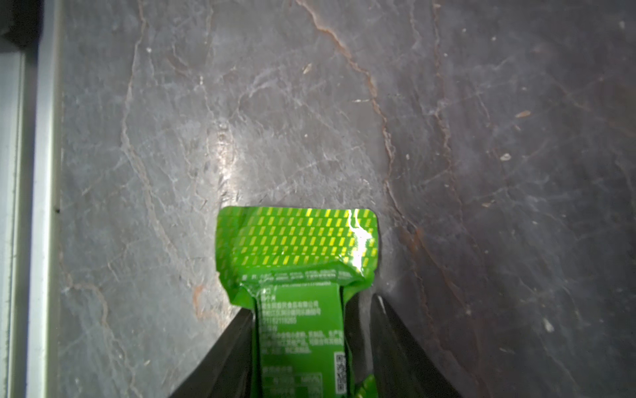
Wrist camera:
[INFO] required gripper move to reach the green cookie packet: left 0.7 cm / up 2.5 cm / forward 0.7 cm
